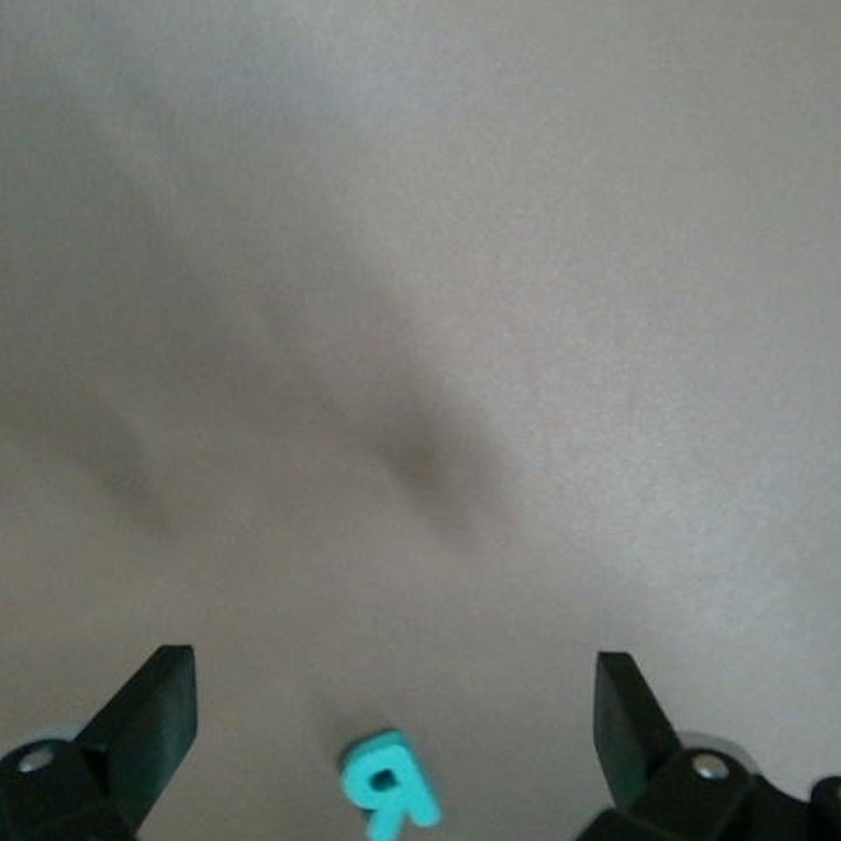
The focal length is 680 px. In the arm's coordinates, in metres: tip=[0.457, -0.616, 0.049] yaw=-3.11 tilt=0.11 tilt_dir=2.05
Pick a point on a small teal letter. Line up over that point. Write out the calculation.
Small teal letter: at (386, 784)
Going straight down, the gripper lands at: (399, 586)
Offset right in the image ≈ -0.007 m
Offset up in the image ≈ -0.069 m
Image right, in the arm's axes = (cos(yaw), sin(yaw)) = (cos(-3.11), sin(-3.11)) = (-1.000, -0.032)
Image up, in the arm's axes = (-sin(yaw), cos(yaw)) = (0.032, -1.000)
Move = offset right · image right + offset up · image up = -0.007 · (-1.000, -0.032) + (-0.069) · (0.032, -1.000) = (0.005, 0.069) m
Goal = tip + move = (0.457, -0.616) + (0.005, 0.069) = (0.462, -0.547) m
Distance to move = √(0.005² + 0.069²) = 0.069 m
Lined up before the move (within 0.02 m)? 0.069 ≥ 0.02, so no
